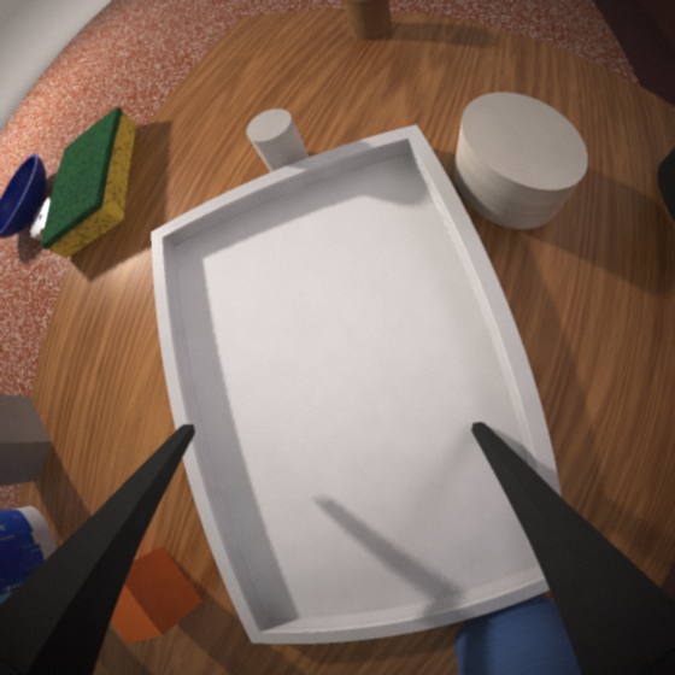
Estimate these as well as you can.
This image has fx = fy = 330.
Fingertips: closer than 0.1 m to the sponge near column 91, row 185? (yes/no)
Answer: no
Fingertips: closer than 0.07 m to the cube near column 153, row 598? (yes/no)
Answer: no
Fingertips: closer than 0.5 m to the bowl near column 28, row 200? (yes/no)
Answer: yes
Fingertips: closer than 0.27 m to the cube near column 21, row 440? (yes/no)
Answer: yes
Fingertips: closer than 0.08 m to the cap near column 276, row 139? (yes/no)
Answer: no
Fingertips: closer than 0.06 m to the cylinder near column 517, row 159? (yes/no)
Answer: no
